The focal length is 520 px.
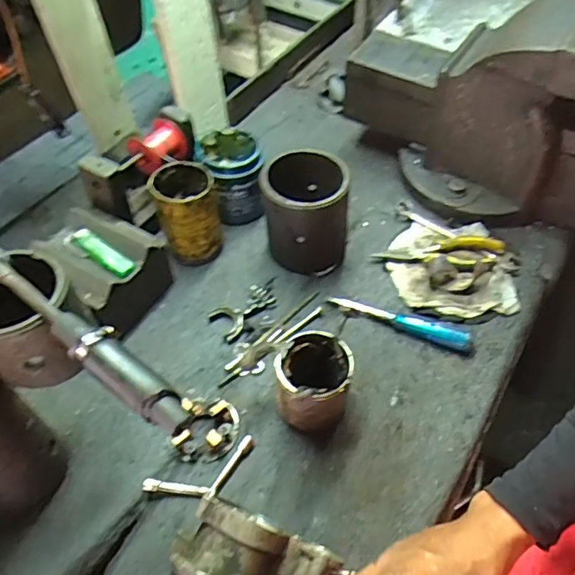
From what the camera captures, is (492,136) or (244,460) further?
(492,136)

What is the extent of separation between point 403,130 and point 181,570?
684mm

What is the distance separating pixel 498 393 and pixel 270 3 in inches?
50.65

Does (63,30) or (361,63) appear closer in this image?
(361,63)

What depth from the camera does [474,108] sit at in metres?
0.721

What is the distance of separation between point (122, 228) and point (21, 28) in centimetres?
66.6

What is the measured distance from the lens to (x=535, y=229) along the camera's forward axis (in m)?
0.777

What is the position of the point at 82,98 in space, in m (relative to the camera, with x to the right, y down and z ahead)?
(-0.435, -0.398, 1.262)

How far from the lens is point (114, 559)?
1.716 ft

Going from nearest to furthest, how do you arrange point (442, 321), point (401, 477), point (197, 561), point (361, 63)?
point (197, 561) < point (401, 477) < point (442, 321) < point (361, 63)

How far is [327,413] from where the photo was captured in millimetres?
559

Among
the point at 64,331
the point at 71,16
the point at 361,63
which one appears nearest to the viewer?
the point at 64,331

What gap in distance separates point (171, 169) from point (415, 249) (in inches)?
13.60

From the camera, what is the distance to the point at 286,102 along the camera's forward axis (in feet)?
3.329

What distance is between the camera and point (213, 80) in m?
1.074

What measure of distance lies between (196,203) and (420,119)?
0.369m

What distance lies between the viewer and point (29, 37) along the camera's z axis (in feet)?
3.734

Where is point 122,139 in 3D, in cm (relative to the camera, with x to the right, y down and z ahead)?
(-37.9, -33.8, 134.6)

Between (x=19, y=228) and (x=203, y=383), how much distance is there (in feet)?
2.036

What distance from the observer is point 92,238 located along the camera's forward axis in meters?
0.674

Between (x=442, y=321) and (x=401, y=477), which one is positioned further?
(x=442, y=321)

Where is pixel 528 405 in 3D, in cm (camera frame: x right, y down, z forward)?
(73.7, 36.2, 149.6)

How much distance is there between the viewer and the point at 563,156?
704 millimetres
